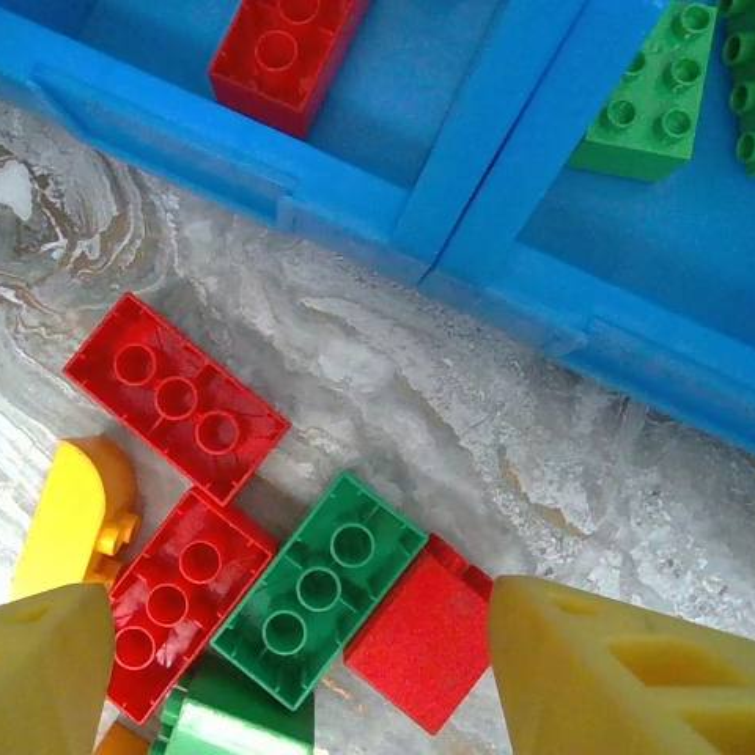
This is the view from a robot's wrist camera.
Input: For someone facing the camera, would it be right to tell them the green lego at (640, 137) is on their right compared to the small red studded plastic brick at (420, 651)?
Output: no
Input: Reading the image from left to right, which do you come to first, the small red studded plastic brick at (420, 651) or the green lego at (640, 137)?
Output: the small red studded plastic brick
